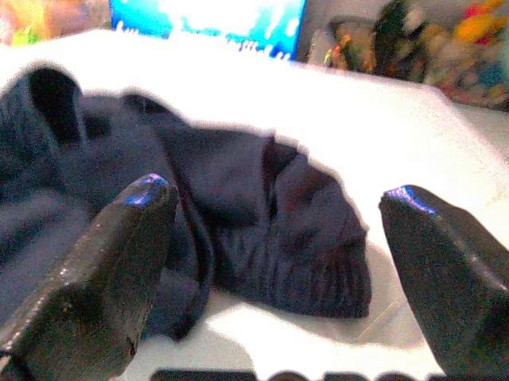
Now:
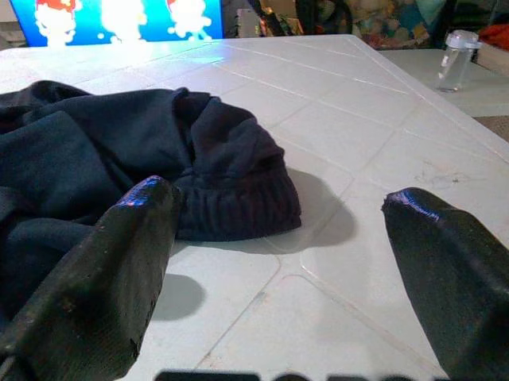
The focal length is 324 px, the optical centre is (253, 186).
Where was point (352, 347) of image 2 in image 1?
out of view
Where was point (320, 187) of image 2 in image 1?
[387, 268]
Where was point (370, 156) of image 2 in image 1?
hidden
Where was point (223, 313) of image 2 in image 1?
out of view
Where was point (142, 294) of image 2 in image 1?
on the gripper
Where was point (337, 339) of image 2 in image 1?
out of view
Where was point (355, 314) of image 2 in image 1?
out of view
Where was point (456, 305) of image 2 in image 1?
on the gripper
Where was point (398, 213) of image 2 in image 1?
on the gripper
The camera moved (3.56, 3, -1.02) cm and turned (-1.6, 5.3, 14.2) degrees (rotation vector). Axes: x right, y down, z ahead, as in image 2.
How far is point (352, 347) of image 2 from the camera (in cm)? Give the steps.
In image 1: out of view, so can't triangulate
Estimated depth ≈ 15.5 cm
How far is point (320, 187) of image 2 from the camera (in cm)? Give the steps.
In image 1: (387, 268)
Lens distortion: small
Without the rotation = (387, 268) rotated by (1.6, -5.3, -14.2) degrees = (367, 226)
Disparity in x = 367 − 320 = 47 px
Pixels from centre = 367 − 253 = 114 px
Depth = (focal length × move right − pixels from centre × move ahead) / disparity = (324 × 3.56 − 114 × (-1.02)) / 47 = (1153.44 − (-116.28)) / 47 = 1269.72 / 47 = 27.0 cm
